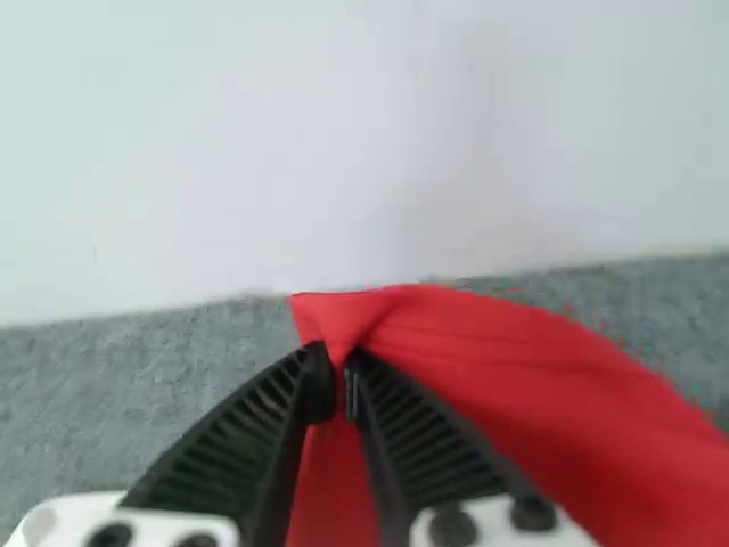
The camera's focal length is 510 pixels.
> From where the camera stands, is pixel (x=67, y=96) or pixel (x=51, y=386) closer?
Pixel (x=67, y=96)
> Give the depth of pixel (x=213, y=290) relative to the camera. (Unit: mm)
Approx. 334 millimeters
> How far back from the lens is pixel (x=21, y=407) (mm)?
Approx. 296 millimeters
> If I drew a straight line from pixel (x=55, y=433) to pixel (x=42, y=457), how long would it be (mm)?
Approx. 13 millimeters
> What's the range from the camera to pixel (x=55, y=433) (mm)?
Approx. 282 millimeters
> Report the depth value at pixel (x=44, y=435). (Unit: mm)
Approx. 282 millimeters
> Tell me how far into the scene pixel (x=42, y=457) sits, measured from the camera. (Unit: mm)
Approx. 274 millimeters
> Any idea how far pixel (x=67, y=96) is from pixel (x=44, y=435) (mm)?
Approx. 180 millimeters
